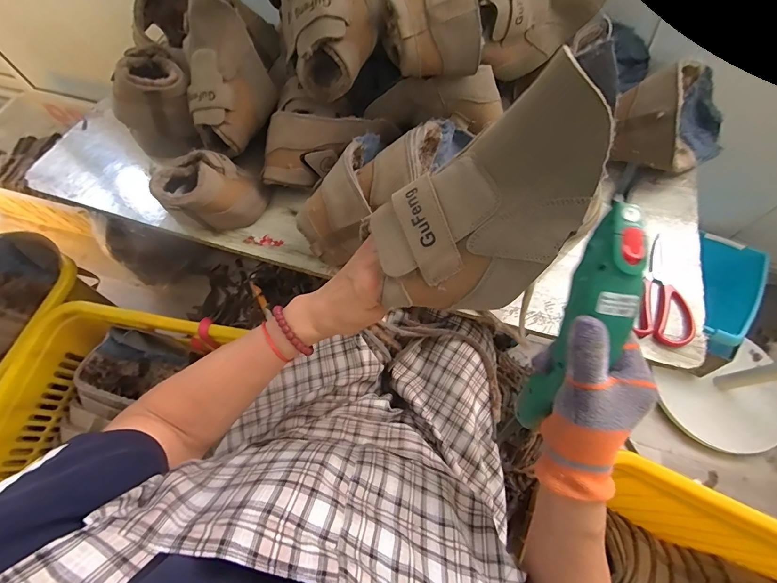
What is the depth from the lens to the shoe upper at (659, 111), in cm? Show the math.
Edges: (675, 63), (675, 174)
True size parallel to the image plane ≈ 19.4 cm
Size in the image = 174 - 63 = 111 px
Focal length ≈ 350 px
Distance = focal length · true size / size in the image = 350 · 19.4 / 111 = 61.2 cm
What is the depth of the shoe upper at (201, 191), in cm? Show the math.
Edges: (149, 190), (264, 191)
True size parallel to the image plane ≈ 18.7 cm
Size in the image = √((264 - 149)² + (191 - 190)²) = 115 px
Distance = focal length · true size / size in the image = 350 · 18.7 / 115 = 56.9 cm
